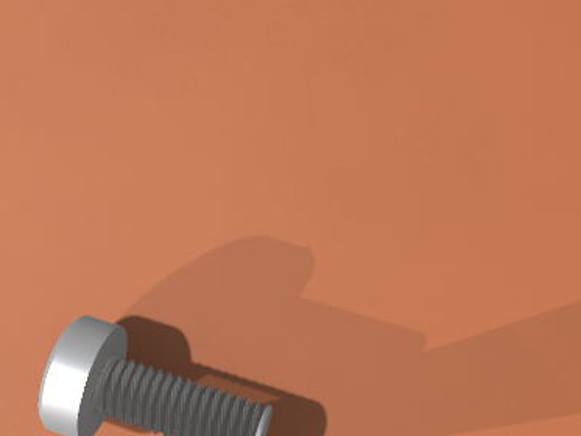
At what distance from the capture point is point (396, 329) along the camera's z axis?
163mm

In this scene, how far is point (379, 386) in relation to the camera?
16.3 cm

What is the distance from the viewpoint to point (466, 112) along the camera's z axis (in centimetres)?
16.4

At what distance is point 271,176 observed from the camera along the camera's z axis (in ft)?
0.548

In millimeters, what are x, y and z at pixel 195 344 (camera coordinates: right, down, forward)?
(-19, 25, 167)

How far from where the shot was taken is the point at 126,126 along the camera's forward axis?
0.171 metres

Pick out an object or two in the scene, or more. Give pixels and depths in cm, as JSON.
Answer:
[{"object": "bolt", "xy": [140, 396], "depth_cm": 15.2}]

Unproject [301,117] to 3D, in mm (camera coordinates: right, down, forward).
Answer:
(2, -20, 167)

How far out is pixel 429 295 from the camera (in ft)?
0.534

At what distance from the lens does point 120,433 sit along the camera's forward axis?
6.61 inches

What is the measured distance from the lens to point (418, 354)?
162 mm
